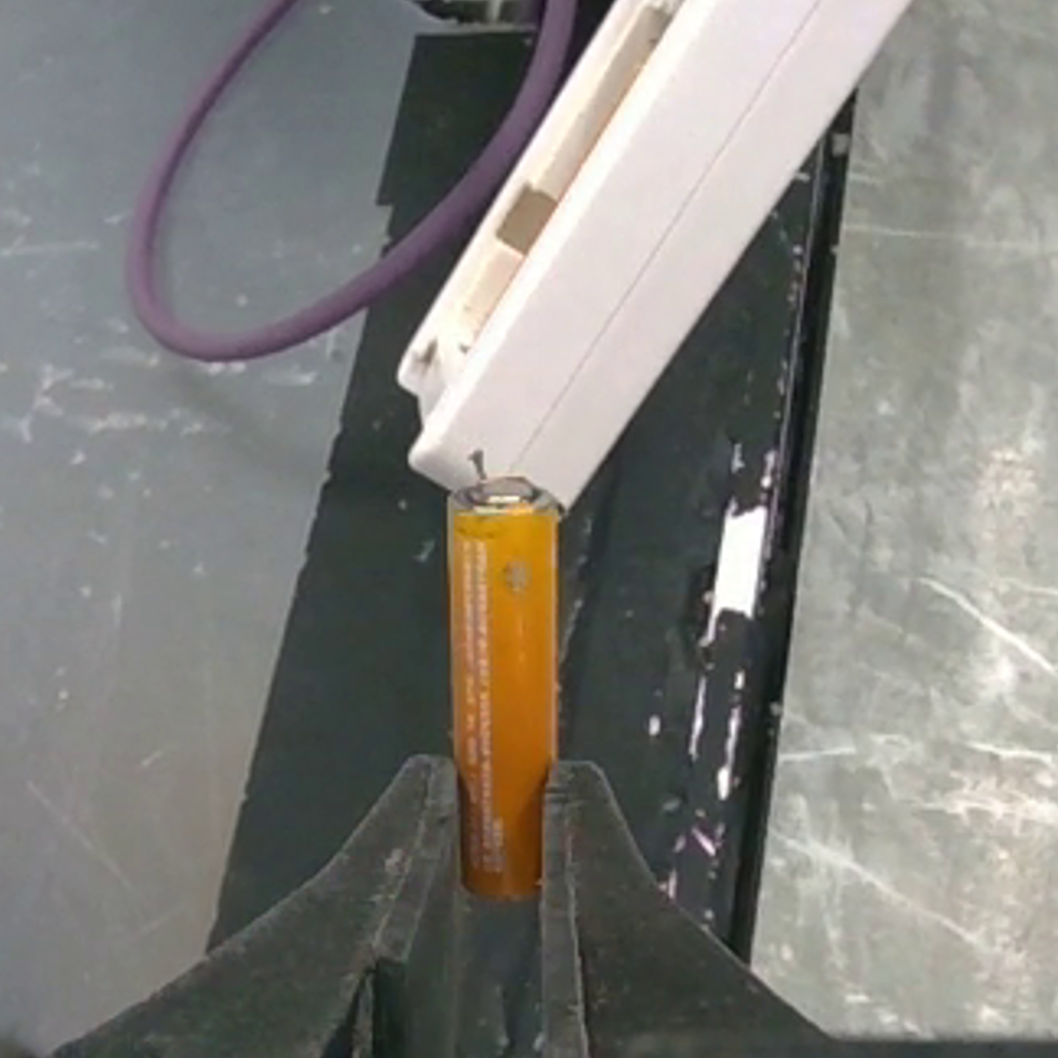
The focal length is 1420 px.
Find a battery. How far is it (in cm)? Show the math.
Position in the image: (497, 514)
Edge pixels: (452, 687), (556, 687)
Apparent size = 556 − 452 = 104 px
Actual size ≈ 1.0 cm
Depth = focal length × actual size / apparent size = 1420 × 1.0 / 104 = 13.7 cm
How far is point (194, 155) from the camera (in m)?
0.432
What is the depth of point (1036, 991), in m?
0.305
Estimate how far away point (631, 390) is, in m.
0.159
